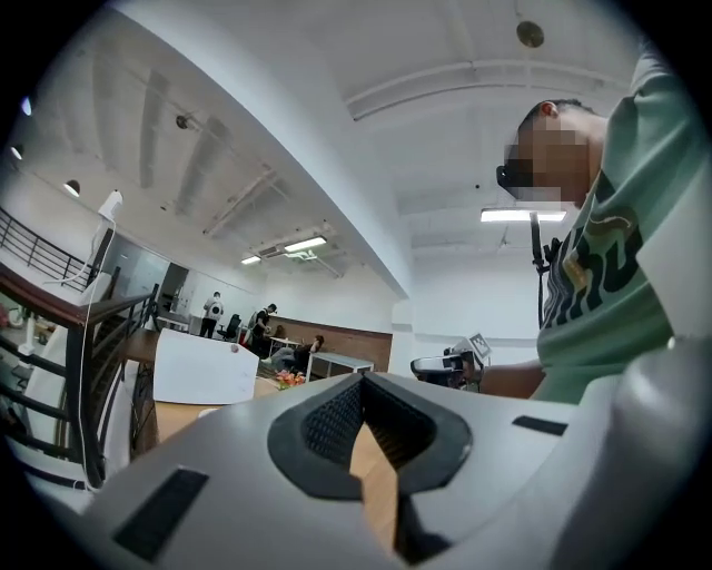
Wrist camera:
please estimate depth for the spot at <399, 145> 1.72 m
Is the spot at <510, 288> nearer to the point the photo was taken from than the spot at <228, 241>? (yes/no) yes
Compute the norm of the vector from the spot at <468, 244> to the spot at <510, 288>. 1.15 m
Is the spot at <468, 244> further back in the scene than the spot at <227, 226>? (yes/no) no
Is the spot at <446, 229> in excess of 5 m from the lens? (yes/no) no
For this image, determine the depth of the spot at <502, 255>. 2.70 m
